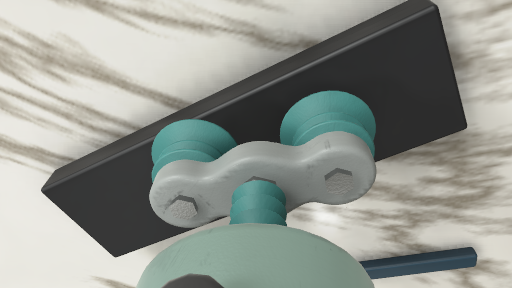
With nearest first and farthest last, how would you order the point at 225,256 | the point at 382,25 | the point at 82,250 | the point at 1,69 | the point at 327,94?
the point at 225,256, the point at 327,94, the point at 382,25, the point at 1,69, the point at 82,250

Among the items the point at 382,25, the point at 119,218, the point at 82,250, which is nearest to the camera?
the point at 382,25

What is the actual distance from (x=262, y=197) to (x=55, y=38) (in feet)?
0.41

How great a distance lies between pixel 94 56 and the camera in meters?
0.17

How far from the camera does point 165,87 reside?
17.5cm

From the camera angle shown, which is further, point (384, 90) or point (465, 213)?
point (465, 213)

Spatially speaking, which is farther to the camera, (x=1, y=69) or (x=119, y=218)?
(x=119, y=218)

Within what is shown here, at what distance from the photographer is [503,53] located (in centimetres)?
16.2

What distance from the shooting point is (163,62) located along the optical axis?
16.8 cm

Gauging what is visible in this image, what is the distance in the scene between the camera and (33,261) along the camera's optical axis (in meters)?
0.25

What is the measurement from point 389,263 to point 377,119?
11.7 centimetres

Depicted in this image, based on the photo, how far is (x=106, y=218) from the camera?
20.0 centimetres

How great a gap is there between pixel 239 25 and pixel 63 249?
0.618 ft

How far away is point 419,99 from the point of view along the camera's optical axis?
15.6 centimetres

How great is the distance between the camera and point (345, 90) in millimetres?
154

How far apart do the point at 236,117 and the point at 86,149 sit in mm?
89

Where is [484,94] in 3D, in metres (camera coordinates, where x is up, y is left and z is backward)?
(0.023, -0.106, -0.173)

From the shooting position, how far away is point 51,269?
0.26 metres

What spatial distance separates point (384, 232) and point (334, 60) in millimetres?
127

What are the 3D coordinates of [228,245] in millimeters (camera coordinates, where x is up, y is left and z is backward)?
(-17, 5, -64)

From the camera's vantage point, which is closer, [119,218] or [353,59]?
[353,59]

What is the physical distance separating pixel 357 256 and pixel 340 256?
18.7 centimetres

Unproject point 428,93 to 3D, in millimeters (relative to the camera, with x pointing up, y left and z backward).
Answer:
(21, -71, -154)
